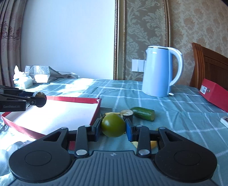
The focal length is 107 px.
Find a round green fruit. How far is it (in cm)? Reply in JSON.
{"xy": [113, 124], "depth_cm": 11.9}
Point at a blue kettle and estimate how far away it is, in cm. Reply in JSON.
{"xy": [158, 73], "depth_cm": 44.2}
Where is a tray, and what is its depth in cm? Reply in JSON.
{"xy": [74, 99], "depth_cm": 35.9}
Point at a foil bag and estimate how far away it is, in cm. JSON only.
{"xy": [38, 73], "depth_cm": 62.8}
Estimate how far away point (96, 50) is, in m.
0.767
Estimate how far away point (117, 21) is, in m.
0.632
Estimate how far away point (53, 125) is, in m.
0.259
